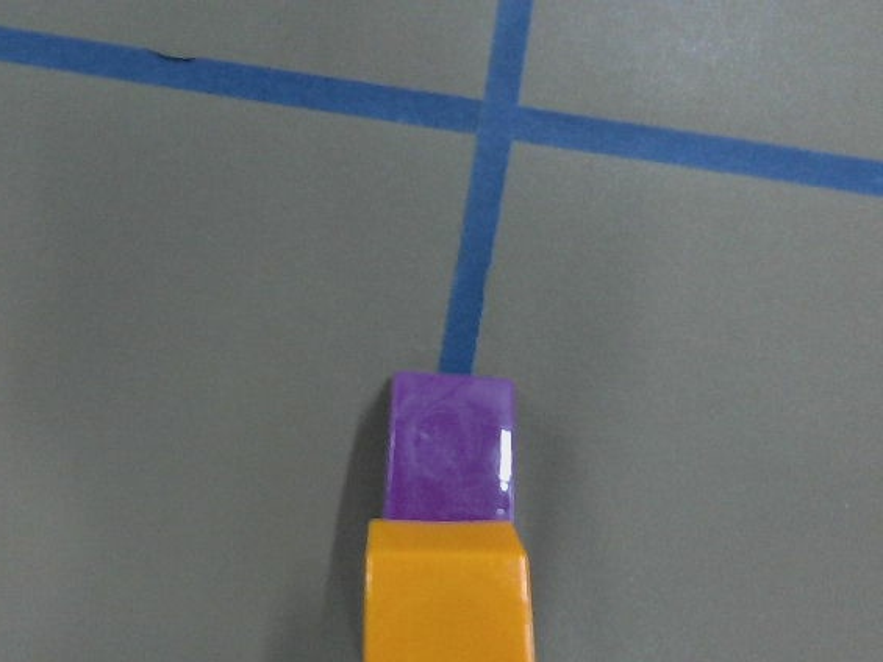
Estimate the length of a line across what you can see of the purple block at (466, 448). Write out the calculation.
Real span ≈ 3.0 cm
Opposite edges: (390, 445), (511, 451)
Apparent span = √((511 − 390)² + (451 − 445)²) = 121 px
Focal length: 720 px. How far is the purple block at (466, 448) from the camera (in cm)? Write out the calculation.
Distance = focal length × real span / apparent span = 720 × 3.0 / 121 = 17.9 cm
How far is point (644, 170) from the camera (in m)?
0.20
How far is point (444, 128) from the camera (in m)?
0.20
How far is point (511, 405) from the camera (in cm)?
18.3
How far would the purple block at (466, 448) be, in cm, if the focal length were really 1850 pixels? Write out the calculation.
Distance = focal length × real span / apparent span = 1850 × 3.0 / 121 = 45.9 cm
